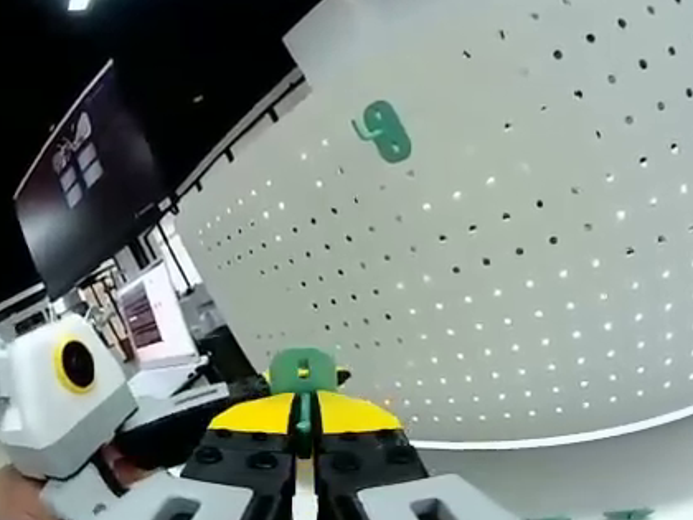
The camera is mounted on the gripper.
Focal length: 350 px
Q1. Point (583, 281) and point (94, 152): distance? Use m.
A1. Around 0.814 meters.

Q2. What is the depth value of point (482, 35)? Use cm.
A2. Around 16.9 centimeters.

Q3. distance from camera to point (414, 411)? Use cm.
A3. Around 34.1 centimeters.

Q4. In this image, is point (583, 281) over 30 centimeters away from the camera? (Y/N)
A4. N.

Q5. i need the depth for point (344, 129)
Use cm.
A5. Around 25.0 centimeters.

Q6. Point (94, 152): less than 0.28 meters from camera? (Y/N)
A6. N.

